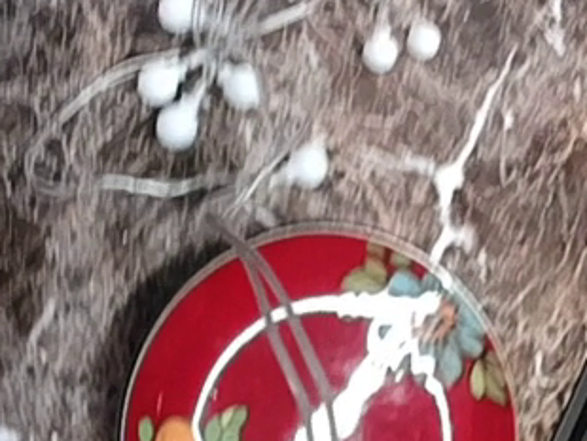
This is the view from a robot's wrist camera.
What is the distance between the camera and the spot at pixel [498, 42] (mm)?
Roughly 330 mm.
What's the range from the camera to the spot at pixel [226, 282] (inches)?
Roughly 8.6 in.
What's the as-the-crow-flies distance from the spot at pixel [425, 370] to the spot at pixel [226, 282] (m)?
The distance is about 0.088 m.
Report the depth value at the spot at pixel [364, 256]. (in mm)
Estimated at 243 mm.
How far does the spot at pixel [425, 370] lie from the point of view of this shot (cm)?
24.7 cm.
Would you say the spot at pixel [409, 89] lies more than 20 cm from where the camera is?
yes
